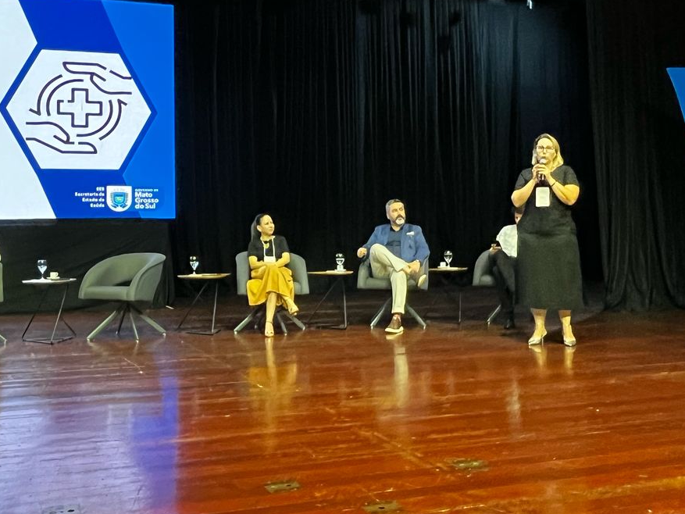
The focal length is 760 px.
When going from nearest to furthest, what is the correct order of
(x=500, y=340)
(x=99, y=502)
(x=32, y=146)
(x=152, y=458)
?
(x=99, y=502) → (x=152, y=458) → (x=500, y=340) → (x=32, y=146)

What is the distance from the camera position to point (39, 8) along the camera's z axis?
6.99m

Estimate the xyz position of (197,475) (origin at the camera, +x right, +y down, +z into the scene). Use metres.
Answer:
(-0.43, 0.63, 2.28)

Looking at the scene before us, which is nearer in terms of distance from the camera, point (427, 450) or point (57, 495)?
point (57, 495)

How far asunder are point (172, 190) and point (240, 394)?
14.8ft

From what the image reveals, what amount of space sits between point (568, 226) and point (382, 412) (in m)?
2.29

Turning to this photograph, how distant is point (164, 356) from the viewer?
468 centimetres

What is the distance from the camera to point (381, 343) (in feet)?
17.2

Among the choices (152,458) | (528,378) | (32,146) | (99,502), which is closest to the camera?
(99,502)

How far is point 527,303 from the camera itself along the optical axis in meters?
4.95

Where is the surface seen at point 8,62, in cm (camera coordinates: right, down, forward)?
(-319, -185, 686)

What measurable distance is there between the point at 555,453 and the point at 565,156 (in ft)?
29.6

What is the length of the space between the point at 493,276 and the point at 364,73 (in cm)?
409

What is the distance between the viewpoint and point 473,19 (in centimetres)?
1003

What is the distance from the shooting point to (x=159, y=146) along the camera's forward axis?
24.7 ft

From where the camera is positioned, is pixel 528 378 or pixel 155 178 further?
pixel 155 178

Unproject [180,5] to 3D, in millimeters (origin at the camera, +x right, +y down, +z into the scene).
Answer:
(-1789, -2769, 8058)

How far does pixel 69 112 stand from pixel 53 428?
16.3 feet

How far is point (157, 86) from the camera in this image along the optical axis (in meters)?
7.53

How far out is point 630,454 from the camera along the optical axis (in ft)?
8.38

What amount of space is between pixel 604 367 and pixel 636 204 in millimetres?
3605

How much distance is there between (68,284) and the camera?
721cm

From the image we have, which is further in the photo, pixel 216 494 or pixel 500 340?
pixel 500 340
